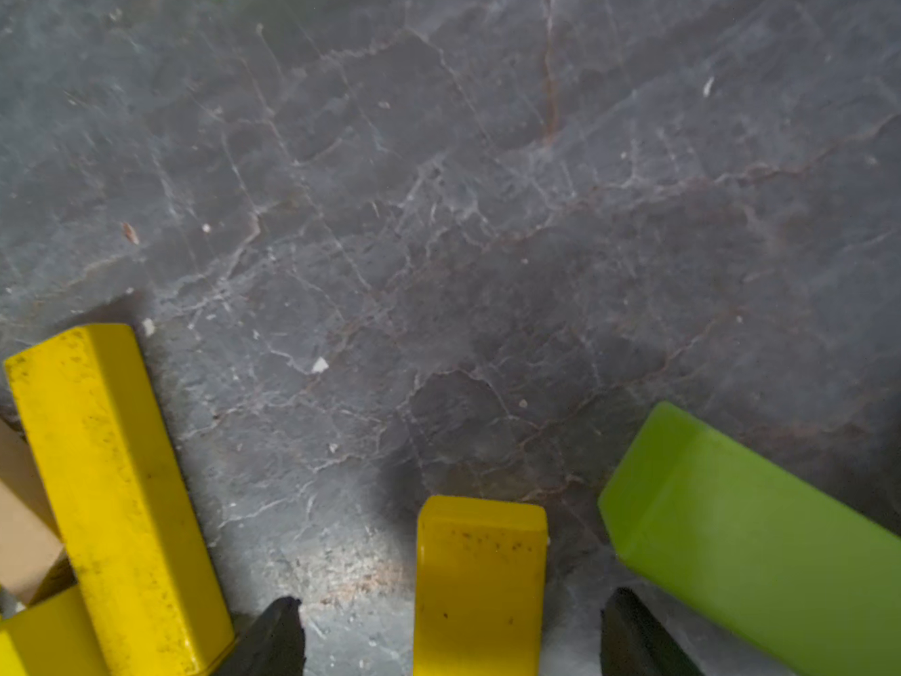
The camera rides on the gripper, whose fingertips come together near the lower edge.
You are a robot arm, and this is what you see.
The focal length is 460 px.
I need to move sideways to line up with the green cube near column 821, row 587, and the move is 6 cm to the right.
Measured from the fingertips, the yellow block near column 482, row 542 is 2 cm away.
